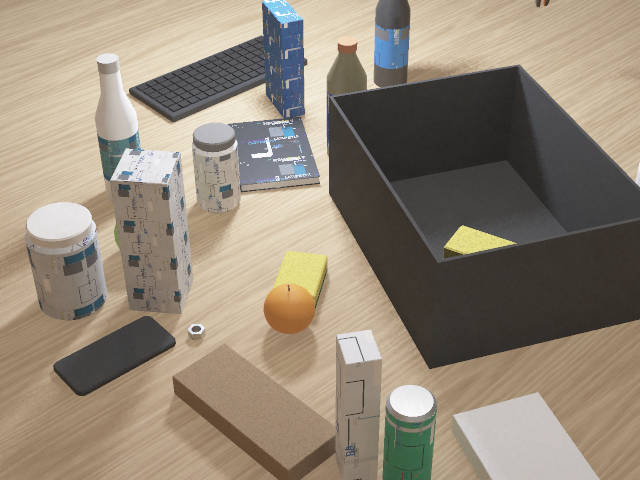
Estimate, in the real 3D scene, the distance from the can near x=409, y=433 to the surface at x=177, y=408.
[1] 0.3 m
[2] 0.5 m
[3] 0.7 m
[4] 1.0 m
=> 1
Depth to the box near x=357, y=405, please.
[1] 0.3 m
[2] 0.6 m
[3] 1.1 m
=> 3
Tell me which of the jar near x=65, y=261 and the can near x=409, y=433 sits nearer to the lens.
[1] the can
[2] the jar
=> 1
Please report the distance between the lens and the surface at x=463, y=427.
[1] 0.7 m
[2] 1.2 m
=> 2
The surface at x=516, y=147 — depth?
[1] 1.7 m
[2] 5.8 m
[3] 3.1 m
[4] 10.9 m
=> 1
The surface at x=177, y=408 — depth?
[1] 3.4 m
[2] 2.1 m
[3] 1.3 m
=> 3
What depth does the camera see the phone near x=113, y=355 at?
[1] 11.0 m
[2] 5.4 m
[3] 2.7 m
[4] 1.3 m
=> 4
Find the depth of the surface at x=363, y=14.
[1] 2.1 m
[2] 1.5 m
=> 1
